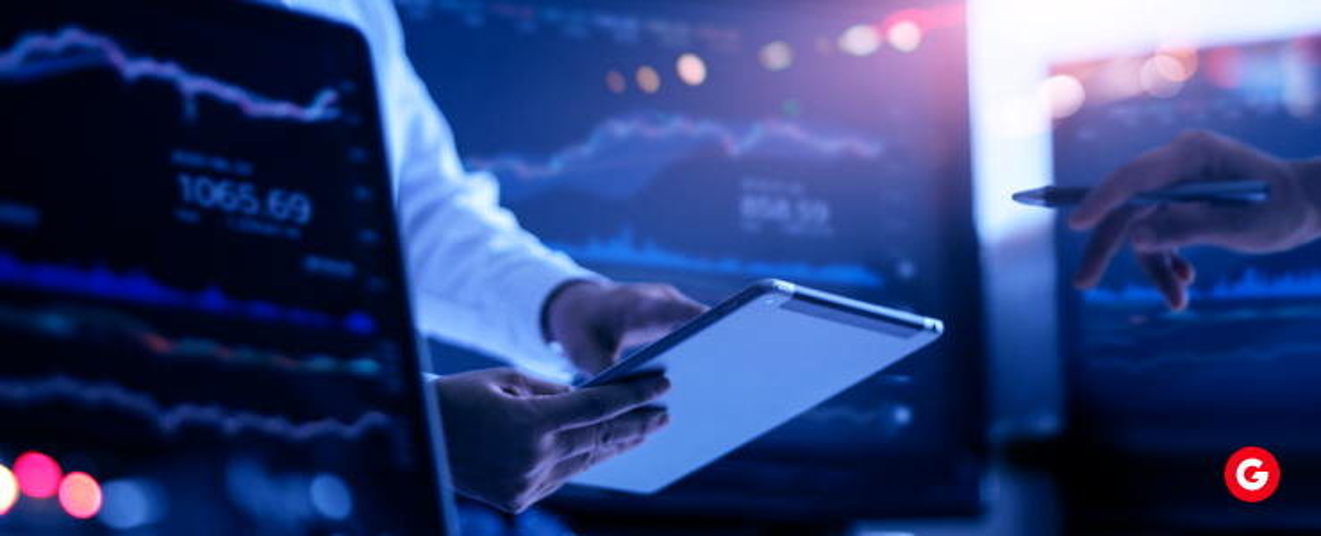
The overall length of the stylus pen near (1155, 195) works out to 0.135 m.
